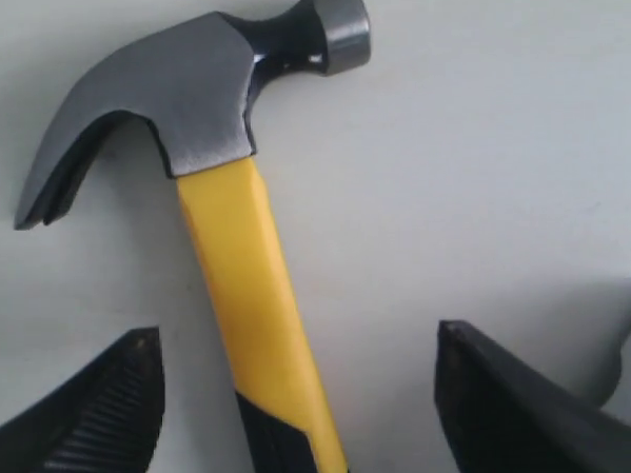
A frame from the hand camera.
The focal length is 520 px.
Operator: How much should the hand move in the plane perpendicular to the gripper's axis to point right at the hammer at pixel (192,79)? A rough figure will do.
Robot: Left: 3 cm; up: 6 cm.
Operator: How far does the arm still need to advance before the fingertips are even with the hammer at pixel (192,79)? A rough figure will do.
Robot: 4 cm.
